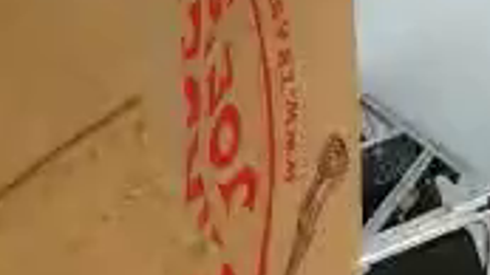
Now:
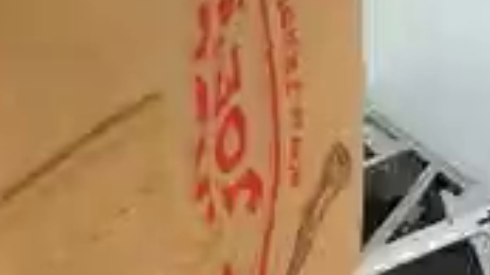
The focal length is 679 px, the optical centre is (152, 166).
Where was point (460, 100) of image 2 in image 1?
[452, 84]
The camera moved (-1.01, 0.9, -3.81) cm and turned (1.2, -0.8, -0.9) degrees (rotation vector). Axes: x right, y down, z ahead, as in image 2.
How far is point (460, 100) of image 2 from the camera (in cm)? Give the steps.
In image 1: (452, 84)
Lens distortion: small
Corrected for the turn = (452, 84) rotated by (-1.2, 0.8, 0.9) degrees = (464, 103)
Parallax in x = 464 − 460 = 4 px, too small to triangulate
Estimated depth ≈ 124.0 cm
